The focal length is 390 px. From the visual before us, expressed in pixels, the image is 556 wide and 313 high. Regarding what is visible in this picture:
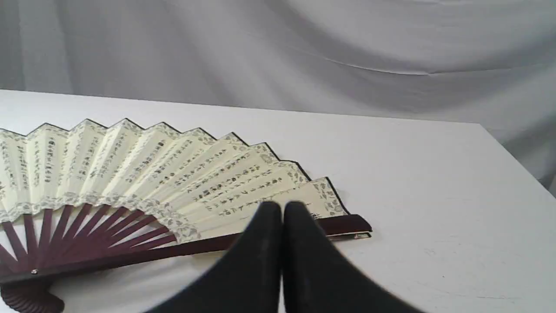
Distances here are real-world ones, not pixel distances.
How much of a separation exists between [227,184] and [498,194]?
33.9 cm

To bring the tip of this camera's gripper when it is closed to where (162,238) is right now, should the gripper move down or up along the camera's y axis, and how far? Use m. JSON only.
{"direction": "down", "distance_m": 0.067}

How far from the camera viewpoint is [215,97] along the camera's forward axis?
148.9 cm

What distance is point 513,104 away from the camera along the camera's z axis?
1.52 m

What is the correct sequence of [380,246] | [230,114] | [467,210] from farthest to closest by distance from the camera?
[230,114]
[467,210]
[380,246]

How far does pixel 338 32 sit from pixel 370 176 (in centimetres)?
97.8

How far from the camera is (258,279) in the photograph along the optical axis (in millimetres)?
73

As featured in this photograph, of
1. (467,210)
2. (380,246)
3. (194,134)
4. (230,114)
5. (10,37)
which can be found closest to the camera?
(380,246)

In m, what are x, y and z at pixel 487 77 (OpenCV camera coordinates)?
(0.751, -0.212, 1.478)

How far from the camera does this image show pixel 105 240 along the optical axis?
14.66 inches

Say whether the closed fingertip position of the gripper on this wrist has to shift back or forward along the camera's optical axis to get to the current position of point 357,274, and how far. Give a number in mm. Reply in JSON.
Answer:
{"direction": "back", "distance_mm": 45}

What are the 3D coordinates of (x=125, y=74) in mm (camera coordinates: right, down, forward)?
(-571, -218, 1443)

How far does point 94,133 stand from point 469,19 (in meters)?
1.29

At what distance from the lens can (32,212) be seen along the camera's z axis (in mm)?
408

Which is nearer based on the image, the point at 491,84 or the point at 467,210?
the point at 467,210

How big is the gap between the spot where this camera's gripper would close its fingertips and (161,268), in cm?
28.0

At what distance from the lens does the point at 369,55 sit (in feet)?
4.74

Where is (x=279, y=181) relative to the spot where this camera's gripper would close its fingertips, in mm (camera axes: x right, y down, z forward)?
(-6, 27, 361)

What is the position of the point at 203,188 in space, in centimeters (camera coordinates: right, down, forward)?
(-9.2, 6.1, 45.7)

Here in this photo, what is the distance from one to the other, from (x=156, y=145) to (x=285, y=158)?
0.580 ft

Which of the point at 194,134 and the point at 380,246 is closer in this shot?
the point at 380,246

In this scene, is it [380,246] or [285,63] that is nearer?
[380,246]

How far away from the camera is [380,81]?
58.61 inches

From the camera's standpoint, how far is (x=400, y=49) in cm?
143.4

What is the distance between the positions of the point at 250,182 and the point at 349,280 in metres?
0.41

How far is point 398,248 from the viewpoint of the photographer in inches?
16.06

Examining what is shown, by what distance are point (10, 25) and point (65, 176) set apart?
3.801 feet
